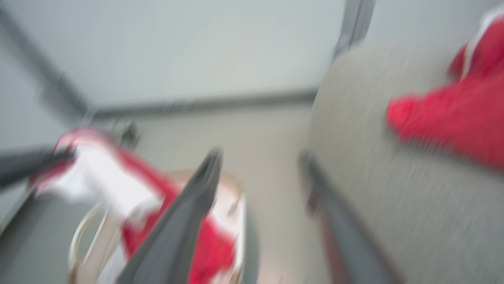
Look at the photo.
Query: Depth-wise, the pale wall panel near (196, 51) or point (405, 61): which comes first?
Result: point (405, 61)
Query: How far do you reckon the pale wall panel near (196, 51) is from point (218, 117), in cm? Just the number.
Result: 24.4
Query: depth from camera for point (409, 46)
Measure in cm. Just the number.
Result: 26.1
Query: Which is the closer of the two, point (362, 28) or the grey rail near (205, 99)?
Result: point (362, 28)
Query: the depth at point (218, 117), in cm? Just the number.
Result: 74.7
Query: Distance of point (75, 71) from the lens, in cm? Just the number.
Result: 64.7
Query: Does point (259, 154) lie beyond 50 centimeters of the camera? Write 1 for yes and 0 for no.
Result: 1
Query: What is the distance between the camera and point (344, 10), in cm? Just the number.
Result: 50.3
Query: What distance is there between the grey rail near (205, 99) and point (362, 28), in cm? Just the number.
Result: 54.5
